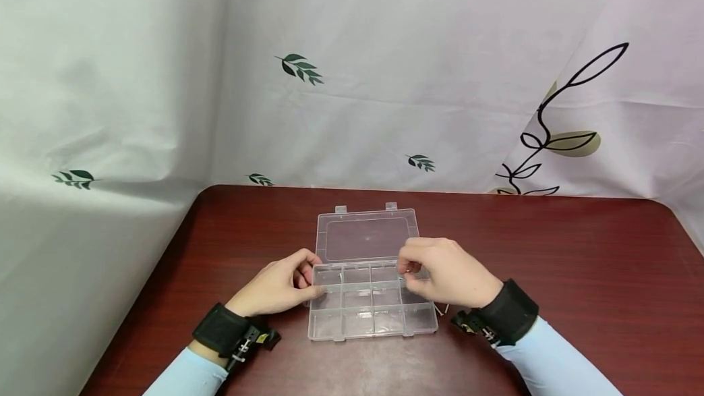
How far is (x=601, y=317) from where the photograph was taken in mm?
450

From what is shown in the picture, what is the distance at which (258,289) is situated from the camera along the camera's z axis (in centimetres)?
46.0

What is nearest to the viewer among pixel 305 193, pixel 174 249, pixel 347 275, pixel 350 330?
pixel 350 330

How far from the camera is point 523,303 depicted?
1.150ft

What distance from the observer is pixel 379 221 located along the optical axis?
62.2cm

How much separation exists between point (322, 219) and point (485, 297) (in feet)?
1.187

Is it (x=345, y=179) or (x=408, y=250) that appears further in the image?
(x=345, y=179)

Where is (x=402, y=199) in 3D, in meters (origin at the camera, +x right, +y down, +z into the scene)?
(0.107, 0.004, 0.655)

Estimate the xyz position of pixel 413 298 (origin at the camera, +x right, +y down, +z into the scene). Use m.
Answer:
(0.102, 0.184, 0.507)

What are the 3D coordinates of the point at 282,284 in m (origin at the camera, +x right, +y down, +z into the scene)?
(-0.102, 0.142, 0.472)

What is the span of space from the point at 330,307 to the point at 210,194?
0.379 m

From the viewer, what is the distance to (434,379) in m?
0.435

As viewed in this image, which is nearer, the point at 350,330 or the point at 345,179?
the point at 350,330

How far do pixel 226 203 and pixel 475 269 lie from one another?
0.518 m

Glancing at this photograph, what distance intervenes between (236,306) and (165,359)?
0.165 meters

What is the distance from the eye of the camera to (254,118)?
54.2 cm

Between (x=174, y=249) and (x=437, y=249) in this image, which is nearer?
(x=437, y=249)

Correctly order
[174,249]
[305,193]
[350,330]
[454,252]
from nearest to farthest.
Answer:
[454,252] < [350,330] < [174,249] < [305,193]

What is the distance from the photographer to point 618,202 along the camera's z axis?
0.605m

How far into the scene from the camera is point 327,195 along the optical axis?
686 millimetres

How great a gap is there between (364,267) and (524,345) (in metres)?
0.278

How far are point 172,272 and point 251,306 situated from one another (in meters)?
0.220

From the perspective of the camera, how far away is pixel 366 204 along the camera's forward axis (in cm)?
65.1
